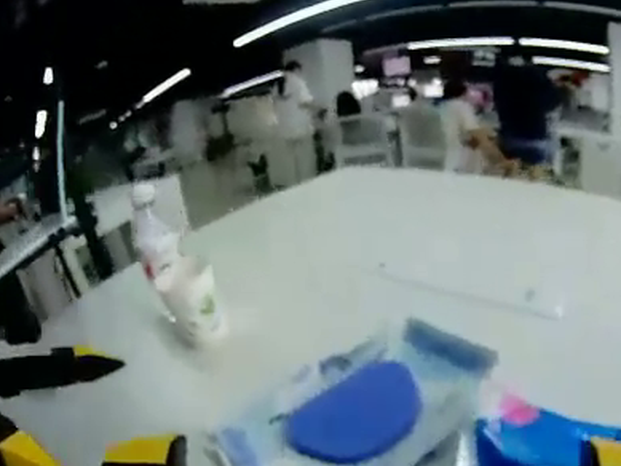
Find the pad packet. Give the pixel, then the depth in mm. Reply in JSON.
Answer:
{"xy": [344, 420], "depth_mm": 214}

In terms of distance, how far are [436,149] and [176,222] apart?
193.6 cm

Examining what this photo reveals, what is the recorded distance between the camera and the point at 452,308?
33.0 cm

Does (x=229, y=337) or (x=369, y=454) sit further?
(x=229, y=337)

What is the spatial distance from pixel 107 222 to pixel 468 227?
2.002 meters

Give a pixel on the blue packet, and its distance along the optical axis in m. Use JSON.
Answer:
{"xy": [540, 458], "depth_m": 0.132}

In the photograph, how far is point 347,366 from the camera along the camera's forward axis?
27.4 cm

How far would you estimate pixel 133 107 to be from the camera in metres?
4.848

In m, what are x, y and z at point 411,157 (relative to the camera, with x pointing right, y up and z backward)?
(0.826, 0.666, -2.756)

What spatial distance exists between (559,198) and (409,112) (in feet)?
7.517

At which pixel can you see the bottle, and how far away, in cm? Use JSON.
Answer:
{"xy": [150, 243], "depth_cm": 37.6}

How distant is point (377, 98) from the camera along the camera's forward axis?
3442 mm

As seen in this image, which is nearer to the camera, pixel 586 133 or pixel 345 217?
pixel 345 217

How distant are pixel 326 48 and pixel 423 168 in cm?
353.0

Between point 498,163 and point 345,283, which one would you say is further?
point 498,163

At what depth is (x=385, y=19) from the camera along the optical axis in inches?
185.63

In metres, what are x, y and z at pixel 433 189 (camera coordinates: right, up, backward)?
(0.291, 0.113, -0.777)

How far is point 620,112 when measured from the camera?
3.116 meters

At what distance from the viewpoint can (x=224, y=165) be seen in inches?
212.67

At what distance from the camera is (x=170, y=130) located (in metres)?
5.223
